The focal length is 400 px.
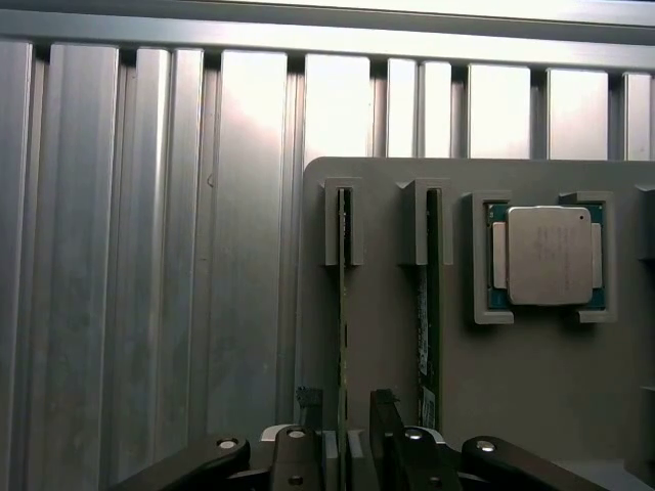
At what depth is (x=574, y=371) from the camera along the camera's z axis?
185 millimetres

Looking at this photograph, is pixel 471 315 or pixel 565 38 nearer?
pixel 471 315

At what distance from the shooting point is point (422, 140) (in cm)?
19.4

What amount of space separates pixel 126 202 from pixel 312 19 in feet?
0.408

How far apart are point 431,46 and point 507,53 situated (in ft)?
0.125

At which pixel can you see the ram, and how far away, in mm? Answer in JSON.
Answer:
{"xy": [343, 318], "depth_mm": 168}

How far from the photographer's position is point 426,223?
6.36 inches

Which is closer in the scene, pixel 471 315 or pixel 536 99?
pixel 471 315

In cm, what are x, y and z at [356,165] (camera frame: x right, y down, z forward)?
(1.4, -3.9, 18.5)

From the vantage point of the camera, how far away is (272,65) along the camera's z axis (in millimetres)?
192

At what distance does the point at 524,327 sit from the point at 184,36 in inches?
8.26

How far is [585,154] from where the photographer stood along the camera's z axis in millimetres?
196

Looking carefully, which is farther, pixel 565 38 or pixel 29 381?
pixel 565 38

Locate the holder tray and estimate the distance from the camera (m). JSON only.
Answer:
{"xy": [532, 389], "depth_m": 0.184}

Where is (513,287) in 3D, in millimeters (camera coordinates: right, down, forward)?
(80, 16, 172)

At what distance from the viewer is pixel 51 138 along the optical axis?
0.611 ft

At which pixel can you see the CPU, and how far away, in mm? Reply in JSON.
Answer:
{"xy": [550, 257], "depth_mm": 172}

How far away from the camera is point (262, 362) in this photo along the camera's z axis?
0.186 meters

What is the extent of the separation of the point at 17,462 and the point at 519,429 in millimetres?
227

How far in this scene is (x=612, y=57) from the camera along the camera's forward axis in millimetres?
200
